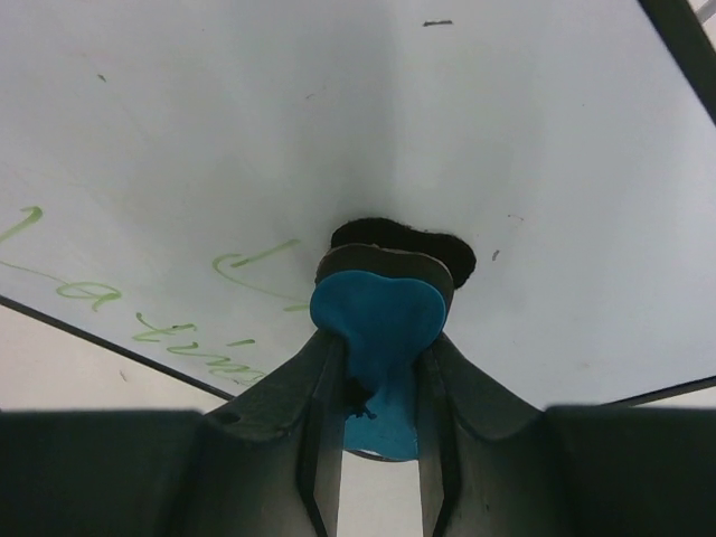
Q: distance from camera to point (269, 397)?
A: 0.086 m
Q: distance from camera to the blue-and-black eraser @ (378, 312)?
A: 0.114 m
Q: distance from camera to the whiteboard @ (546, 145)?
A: 0.109 m
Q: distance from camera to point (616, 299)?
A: 0.144 m
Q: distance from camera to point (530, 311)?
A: 0.153 m
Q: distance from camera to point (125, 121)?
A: 0.122 m
